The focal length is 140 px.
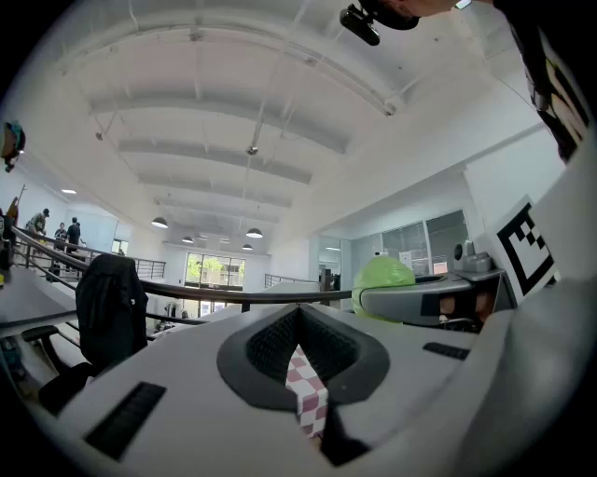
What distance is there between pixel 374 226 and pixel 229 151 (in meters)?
4.45

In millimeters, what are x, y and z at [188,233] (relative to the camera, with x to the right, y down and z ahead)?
(-5192, -214, 5762)

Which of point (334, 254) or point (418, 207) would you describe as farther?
point (334, 254)

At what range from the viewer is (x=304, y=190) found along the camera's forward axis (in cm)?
433.4

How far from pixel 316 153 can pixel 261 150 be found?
4.233 feet

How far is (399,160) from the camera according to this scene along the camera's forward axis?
1.55 metres

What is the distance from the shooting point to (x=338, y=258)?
15.617 ft

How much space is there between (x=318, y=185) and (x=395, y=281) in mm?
3755

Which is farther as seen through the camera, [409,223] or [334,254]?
[334,254]

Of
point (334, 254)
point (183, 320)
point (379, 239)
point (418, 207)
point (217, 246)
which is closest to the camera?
point (183, 320)

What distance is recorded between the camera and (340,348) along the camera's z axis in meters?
0.06

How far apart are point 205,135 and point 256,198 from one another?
257.3cm

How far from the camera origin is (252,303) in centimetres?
91.7

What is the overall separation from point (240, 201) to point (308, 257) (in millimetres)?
3168

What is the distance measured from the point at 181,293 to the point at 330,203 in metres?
2.93

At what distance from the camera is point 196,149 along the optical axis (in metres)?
2.74

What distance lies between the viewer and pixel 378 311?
0.11 metres

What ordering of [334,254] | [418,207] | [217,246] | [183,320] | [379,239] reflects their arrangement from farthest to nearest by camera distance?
[217,246]
[334,254]
[379,239]
[418,207]
[183,320]

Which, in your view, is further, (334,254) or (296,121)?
(334,254)

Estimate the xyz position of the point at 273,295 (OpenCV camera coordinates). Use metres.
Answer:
(-0.179, 0.432, 0.996)

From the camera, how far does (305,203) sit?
4.13 meters

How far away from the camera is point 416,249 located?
2870mm

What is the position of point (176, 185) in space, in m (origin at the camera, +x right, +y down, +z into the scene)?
(-3.986, -1.719, 3.654)
